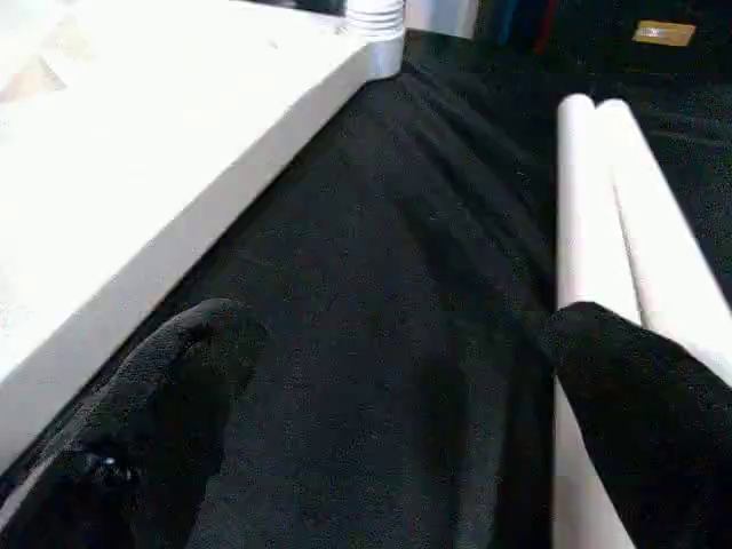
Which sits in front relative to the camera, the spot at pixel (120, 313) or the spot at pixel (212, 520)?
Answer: spot at pixel (212, 520)
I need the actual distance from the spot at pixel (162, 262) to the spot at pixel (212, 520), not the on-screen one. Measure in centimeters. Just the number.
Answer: 12.6
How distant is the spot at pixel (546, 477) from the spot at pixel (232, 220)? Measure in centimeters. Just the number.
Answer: 21.1
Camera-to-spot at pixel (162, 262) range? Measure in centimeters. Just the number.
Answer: 22.6
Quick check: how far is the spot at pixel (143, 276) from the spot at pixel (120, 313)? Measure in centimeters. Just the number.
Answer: 2.1
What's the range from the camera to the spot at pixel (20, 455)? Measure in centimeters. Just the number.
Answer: 17.6
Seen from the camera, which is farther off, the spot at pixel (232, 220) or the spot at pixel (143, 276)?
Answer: spot at pixel (232, 220)
